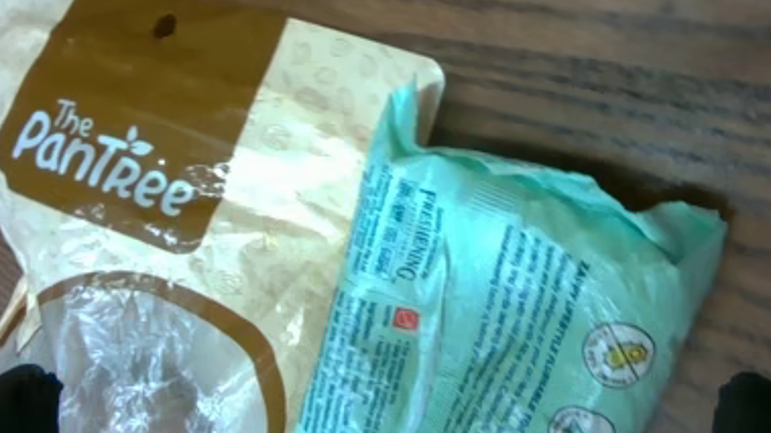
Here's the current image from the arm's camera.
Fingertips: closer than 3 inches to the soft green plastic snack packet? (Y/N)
Y
